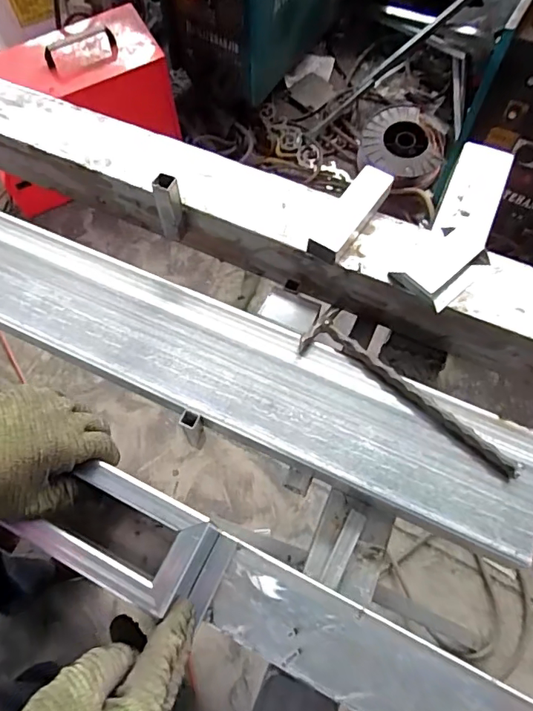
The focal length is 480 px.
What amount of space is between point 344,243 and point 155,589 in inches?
16.95

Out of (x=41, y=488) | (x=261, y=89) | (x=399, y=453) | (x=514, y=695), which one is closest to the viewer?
(x=41, y=488)

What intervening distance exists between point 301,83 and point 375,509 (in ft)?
5.309

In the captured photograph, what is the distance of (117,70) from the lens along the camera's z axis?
1294mm

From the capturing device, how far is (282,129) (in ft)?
5.386

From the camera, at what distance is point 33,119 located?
69.1 cm

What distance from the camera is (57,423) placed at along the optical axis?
379 millimetres

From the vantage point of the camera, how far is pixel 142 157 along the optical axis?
2.174 ft

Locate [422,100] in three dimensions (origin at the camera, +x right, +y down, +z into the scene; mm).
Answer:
(506, -830, 1603)

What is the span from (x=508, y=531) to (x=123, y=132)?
0.696 m

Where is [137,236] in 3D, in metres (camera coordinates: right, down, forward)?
(-0.412, -0.380, 1.524)

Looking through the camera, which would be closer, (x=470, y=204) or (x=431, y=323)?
(x=431, y=323)

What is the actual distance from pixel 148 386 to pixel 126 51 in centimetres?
113.5

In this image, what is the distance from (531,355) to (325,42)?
5.506 feet

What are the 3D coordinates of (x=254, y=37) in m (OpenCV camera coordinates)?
(-0.038, -0.956, 1.450)

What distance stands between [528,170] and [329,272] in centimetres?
78.6

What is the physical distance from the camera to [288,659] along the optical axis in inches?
17.30

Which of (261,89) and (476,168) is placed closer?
(476,168)

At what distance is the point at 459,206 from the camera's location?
74.7 cm

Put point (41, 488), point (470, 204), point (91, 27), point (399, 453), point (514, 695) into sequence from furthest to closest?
point (91, 27) > point (470, 204) > point (399, 453) > point (514, 695) > point (41, 488)

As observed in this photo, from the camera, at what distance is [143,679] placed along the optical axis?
0.322 m

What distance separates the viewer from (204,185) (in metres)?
0.653

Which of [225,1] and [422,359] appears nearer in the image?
[422,359]
